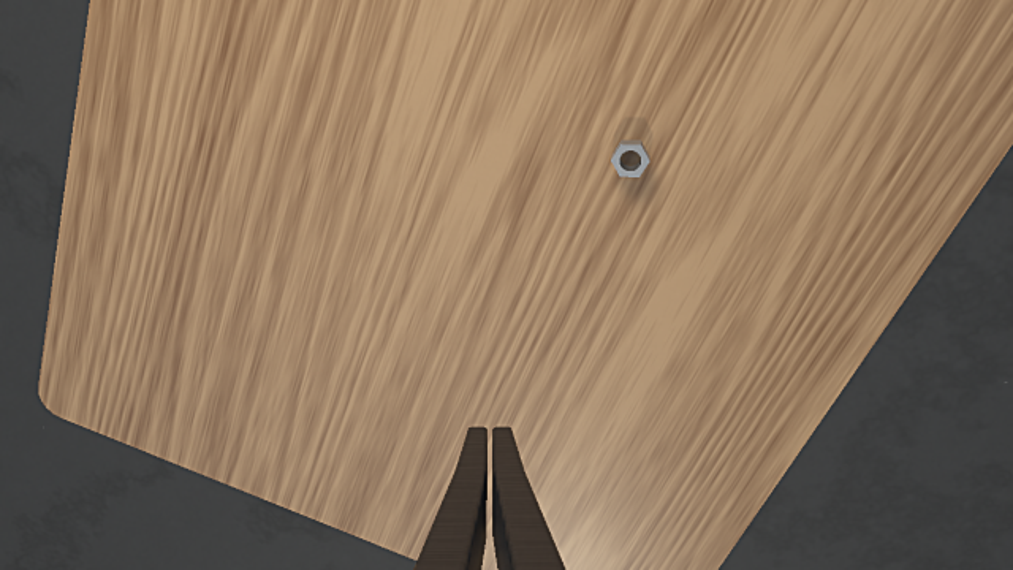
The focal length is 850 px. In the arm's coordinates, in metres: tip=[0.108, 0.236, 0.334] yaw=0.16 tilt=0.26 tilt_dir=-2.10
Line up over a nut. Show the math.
Nut: at (626, 168)
Spot straight below the gripper: (579, 130)
Gap right in the image ≈ 0.024 m
Gap up in the image ≈ -0.017 m
Image right, in the arm's axes = (cos(yaw), sin(yaw)) = (cos(0.16), sin(0.16)) = (0.987, 0.159)
Image up, in the arm's axes = (-sin(yaw), cos(yaw)) = (-0.159, 0.987)
Move = gap right * image right + gap up * image up = 0.024 * (0.987, 0.159) + (-0.017) * (-0.159, 0.987) = (0.026, -0.013) m
Target = tip + move = (0.108, 0.236) + (0.026, -0.013) = (0.134, 0.223) m
Length of the move = sqrt(0.026^2 + (-0.013)^2) = 0.029 m
Lined up already (within 0.02 m)? 0.029 >= 0.02, so no
